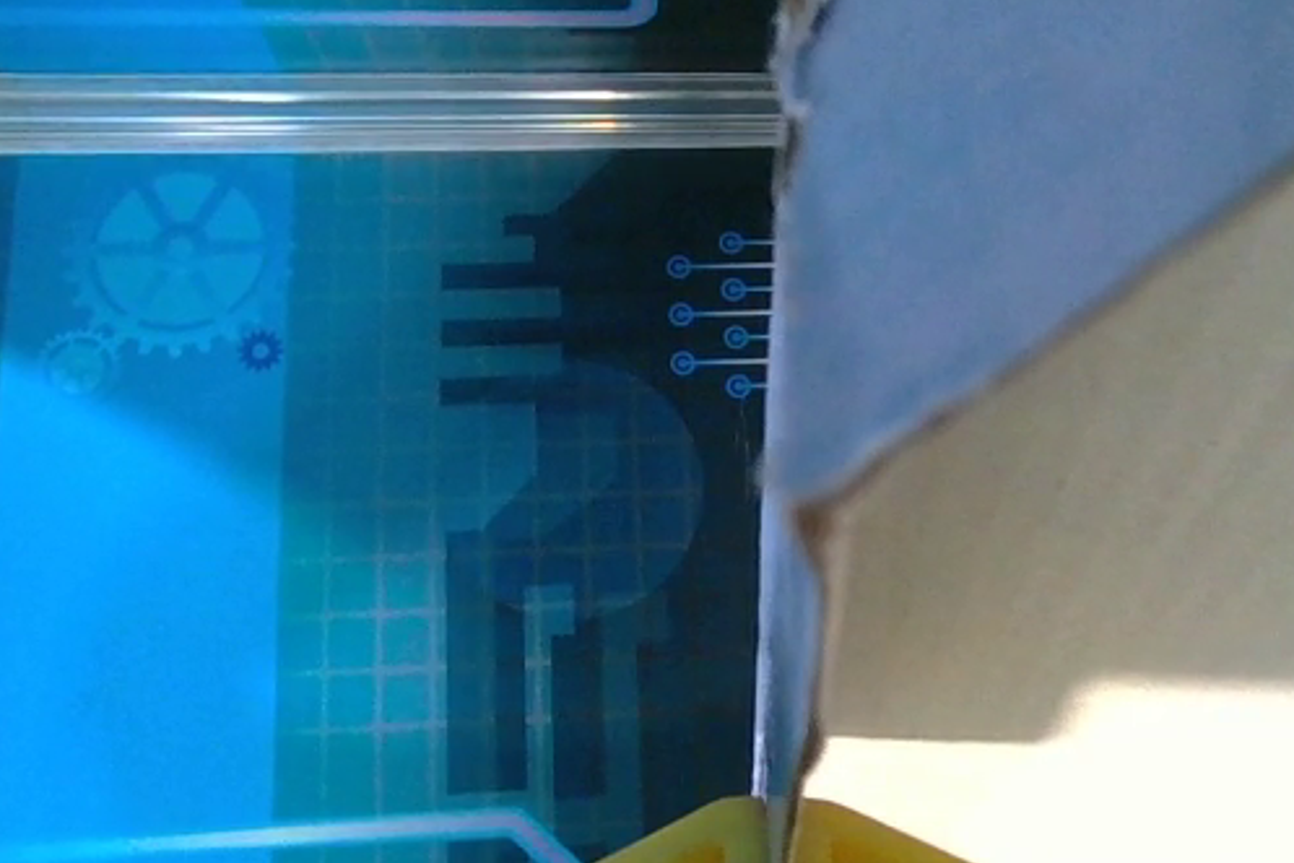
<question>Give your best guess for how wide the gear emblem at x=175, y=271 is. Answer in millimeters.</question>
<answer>Around 132 mm across.</answer>
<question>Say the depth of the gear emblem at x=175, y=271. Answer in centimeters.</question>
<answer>Somewhere near 71.4 cm.</answer>
